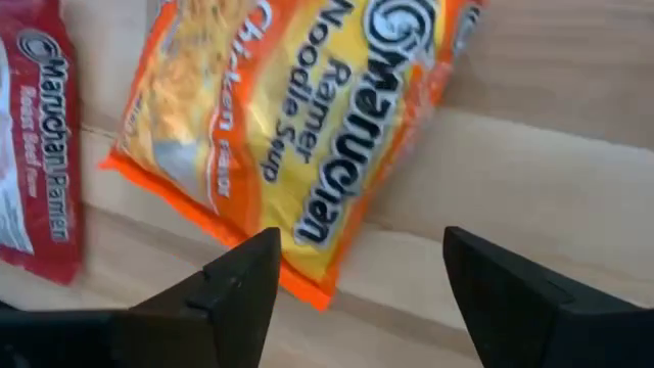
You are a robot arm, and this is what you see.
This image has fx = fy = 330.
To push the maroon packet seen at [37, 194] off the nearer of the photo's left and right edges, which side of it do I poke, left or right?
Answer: right
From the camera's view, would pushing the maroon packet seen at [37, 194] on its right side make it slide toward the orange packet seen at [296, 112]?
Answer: no
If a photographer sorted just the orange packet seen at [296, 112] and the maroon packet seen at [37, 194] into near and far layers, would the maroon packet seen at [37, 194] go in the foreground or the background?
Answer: the background
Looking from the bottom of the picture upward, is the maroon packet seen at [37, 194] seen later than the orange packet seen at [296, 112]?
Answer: no
